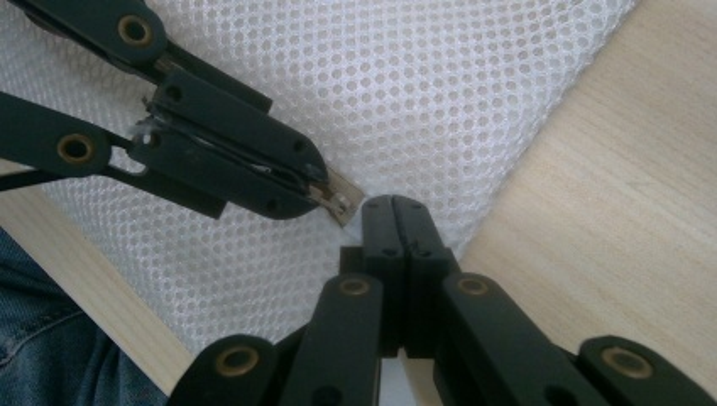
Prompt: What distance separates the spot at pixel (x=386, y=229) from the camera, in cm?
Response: The camera is 7.6 centimeters from the spot at pixel (x=386, y=229).

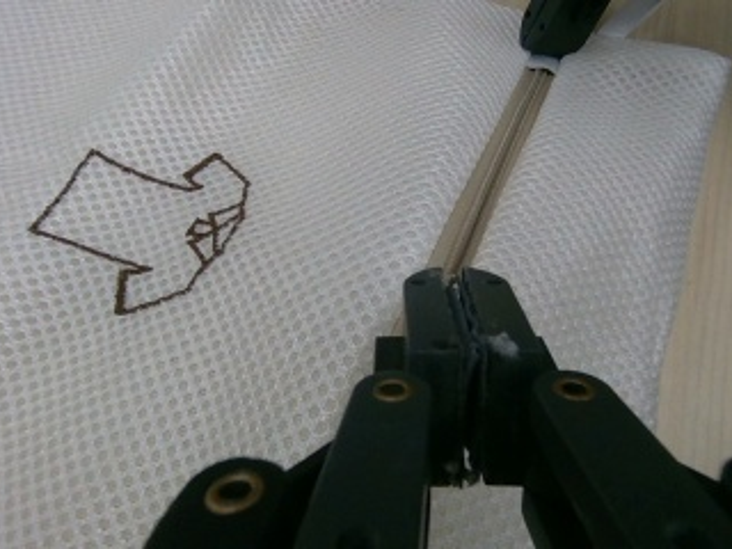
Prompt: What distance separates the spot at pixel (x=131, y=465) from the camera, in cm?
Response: The camera is 13.7 centimeters from the spot at pixel (x=131, y=465).

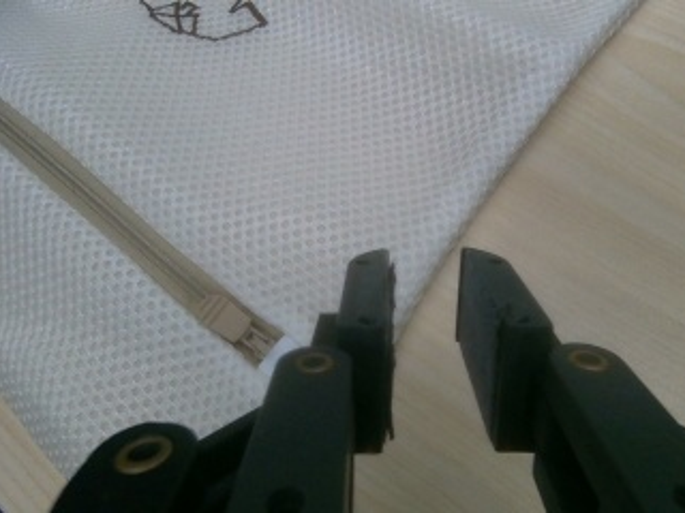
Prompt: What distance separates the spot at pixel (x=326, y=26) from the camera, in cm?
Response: The camera is 18.8 centimeters from the spot at pixel (x=326, y=26).

